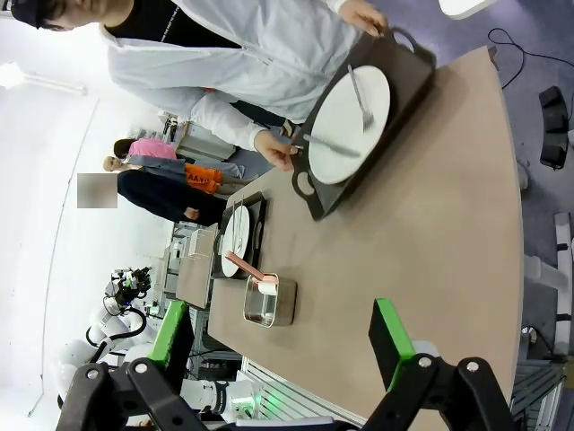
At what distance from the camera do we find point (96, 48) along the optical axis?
3723 millimetres

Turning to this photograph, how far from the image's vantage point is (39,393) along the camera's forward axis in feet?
10.95

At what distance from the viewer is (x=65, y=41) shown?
3486mm

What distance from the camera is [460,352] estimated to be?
36.2 cm

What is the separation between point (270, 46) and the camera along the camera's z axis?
71.6 cm

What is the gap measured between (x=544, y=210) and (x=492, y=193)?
88.8 centimetres

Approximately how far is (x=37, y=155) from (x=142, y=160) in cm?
247.9

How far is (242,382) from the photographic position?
110.9 centimetres

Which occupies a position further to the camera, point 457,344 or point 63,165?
point 63,165

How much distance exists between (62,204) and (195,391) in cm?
448.1

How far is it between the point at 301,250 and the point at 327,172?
201 mm

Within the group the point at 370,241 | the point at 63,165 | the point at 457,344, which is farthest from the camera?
the point at 63,165

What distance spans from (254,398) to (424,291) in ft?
2.89

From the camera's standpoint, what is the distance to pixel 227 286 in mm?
1170

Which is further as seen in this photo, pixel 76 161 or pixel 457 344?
pixel 76 161

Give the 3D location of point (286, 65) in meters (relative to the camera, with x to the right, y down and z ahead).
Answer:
(-0.003, -0.392, 0.754)

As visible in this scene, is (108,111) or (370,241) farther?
(108,111)

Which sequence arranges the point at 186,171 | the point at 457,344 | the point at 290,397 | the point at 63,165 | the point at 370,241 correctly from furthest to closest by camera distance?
the point at 63,165
the point at 186,171
the point at 290,397
the point at 370,241
the point at 457,344

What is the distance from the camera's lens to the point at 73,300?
3.98 metres

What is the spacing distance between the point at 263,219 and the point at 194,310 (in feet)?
4.79

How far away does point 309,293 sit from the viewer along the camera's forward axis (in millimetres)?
701

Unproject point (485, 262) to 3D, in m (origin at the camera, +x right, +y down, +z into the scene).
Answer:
(0.255, 0.053, 0.366)

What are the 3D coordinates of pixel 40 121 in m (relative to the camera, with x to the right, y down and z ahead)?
(-4.051, -1.637, 4.073)
